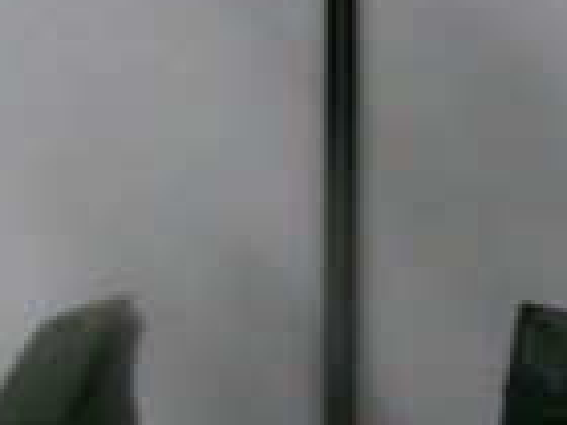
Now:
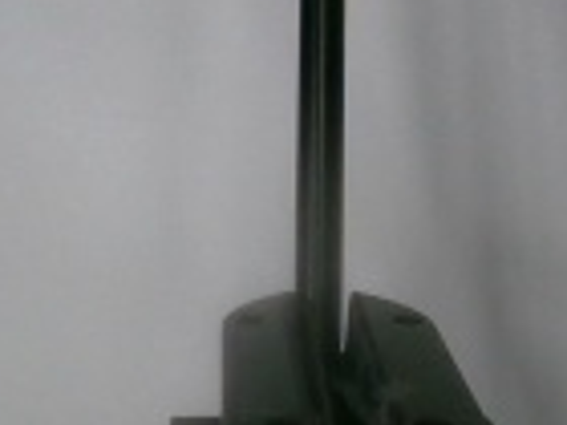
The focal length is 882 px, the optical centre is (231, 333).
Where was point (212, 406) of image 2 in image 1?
out of view
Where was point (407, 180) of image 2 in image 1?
hidden
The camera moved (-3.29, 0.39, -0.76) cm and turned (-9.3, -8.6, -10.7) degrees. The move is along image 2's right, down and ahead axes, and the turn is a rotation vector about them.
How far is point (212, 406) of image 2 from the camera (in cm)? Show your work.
Match in image 1: out of view, so can't triangulate
Depth ≈ 17.2 cm
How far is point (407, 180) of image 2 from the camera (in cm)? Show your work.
Match in image 1: hidden, so can't triangulate
Depth ≈ 16.2 cm
